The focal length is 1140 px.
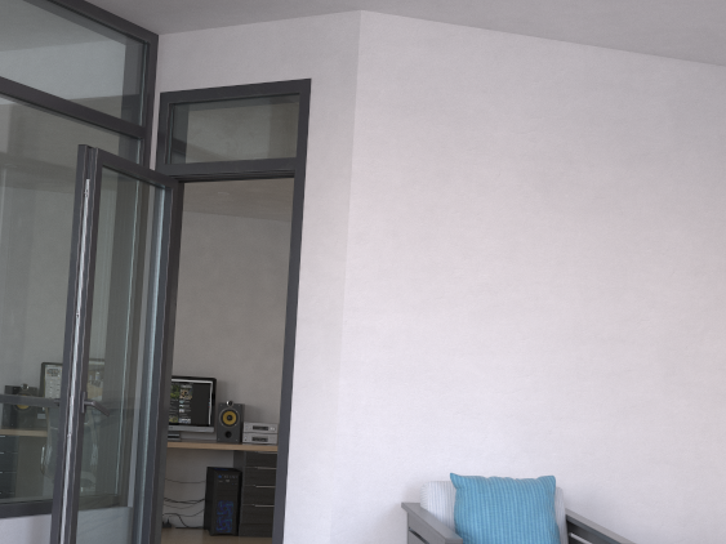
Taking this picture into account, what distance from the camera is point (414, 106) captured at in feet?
17.7

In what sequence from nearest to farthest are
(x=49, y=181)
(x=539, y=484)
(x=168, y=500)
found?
(x=539, y=484), (x=49, y=181), (x=168, y=500)

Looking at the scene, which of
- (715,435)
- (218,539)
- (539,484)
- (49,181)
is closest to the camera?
(539,484)

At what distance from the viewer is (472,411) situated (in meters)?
5.34

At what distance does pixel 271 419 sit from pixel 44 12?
17.5 feet

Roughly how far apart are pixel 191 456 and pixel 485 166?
5190 millimetres

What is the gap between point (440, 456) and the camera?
208 inches

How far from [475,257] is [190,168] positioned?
4.91ft

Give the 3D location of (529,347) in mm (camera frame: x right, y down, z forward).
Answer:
(796, 361, 5442)

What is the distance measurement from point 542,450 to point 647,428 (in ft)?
1.89

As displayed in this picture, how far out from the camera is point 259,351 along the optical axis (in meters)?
9.98

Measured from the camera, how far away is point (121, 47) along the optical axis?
5728mm

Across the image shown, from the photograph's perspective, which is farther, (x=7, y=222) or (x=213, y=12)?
(x=213, y=12)

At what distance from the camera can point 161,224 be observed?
18.7 ft

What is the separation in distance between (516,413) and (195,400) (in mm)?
4769

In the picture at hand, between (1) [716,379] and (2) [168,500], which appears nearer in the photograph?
(1) [716,379]

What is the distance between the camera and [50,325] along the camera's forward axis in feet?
17.3

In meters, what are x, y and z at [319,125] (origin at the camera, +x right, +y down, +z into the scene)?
(-0.20, -0.68, 5.39)

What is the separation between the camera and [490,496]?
4.87 metres

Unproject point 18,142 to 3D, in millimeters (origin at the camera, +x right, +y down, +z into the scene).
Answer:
(-1524, -571, 5131)

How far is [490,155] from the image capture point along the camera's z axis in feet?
17.9

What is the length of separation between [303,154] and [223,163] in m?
0.46

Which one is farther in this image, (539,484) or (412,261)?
(412,261)
